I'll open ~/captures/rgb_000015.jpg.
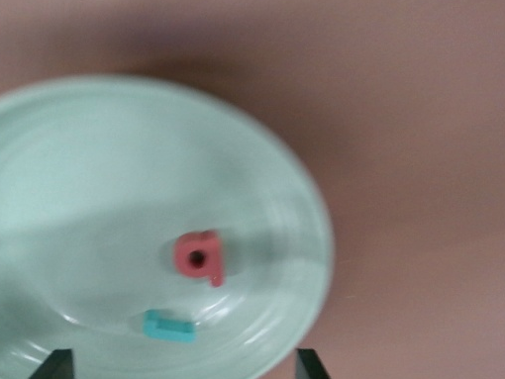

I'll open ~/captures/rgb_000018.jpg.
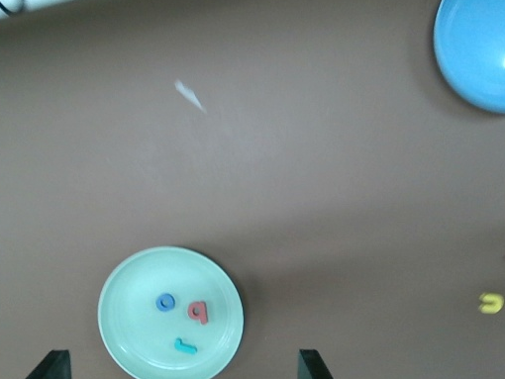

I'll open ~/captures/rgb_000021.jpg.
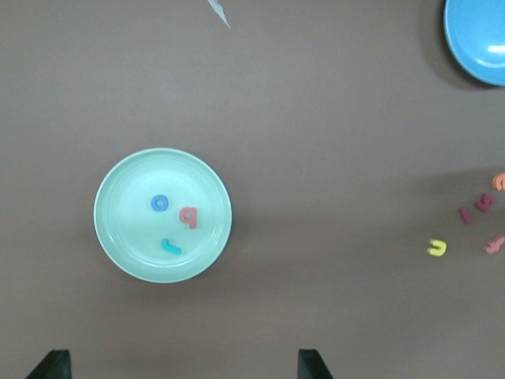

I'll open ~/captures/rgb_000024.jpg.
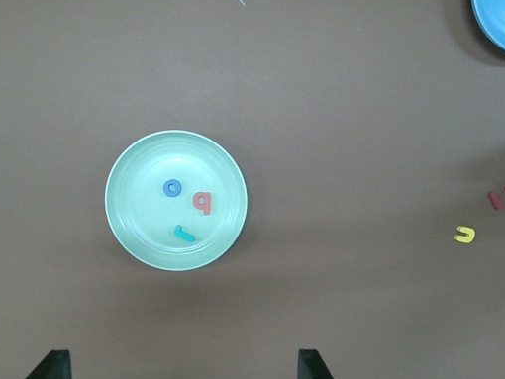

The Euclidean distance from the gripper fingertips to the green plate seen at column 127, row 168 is 40.4 cm.
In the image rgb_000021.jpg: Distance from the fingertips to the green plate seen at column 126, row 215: 42.0 cm.
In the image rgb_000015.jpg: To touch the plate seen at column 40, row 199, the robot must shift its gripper 6.7 cm left, 6.7 cm up and 1.6 cm forward.
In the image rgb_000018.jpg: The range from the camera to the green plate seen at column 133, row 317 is 53.6 cm.
